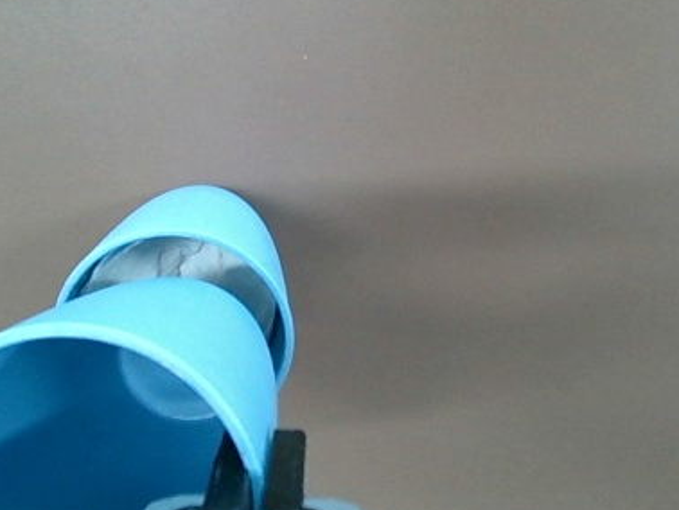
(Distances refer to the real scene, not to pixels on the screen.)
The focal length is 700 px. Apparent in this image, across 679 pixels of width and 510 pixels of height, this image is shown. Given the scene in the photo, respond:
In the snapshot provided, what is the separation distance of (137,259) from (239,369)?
0.125 metres

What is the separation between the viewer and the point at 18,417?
0.169 m

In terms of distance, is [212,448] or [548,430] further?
[548,430]

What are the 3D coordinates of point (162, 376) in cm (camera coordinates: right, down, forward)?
(-5.9, 4.0, 23.1)

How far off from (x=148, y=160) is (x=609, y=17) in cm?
22.1

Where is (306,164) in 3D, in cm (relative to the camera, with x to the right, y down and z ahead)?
(-1.6, -4.2, 32.2)

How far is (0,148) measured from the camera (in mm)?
309

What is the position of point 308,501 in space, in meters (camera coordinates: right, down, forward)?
(-0.006, 0.049, 0.139)

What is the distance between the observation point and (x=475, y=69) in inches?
12.46

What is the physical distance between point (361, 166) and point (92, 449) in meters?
0.181

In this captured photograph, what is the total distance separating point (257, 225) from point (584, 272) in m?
0.164

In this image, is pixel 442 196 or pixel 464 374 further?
pixel 464 374

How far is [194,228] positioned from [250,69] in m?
0.097

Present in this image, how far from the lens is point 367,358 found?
351 mm

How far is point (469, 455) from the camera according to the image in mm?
370

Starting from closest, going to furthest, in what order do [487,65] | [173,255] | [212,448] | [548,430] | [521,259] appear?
[212,448], [173,255], [487,65], [521,259], [548,430]

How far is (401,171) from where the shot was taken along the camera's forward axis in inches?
12.86

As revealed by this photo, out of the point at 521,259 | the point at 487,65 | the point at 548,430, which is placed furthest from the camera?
the point at 548,430

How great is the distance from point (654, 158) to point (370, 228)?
0.140m

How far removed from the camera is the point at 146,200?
32.1 centimetres

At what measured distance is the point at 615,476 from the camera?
380 millimetres

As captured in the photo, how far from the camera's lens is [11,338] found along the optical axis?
129 millimetres

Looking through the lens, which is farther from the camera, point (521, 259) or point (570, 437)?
point (570, 437)
